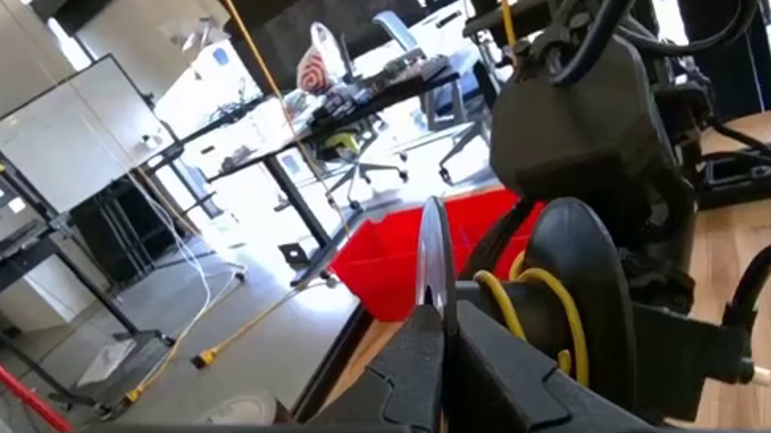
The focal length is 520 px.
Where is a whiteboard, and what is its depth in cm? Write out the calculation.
Pixel: (69, 138)
Opposite edges: (23, 172), (139, 96)
Span in pixels = sqrt((139 - 23)^2 + (172 - 96)^2) = 139 px
Physical span ≈ 95.7 cm
Distance from the camera = focal length * physical span / span in pixels = 520 * 95.7 / 139 = 358.0 cm
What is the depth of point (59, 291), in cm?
403.5
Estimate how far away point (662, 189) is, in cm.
20.9
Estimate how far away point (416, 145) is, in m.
3.555
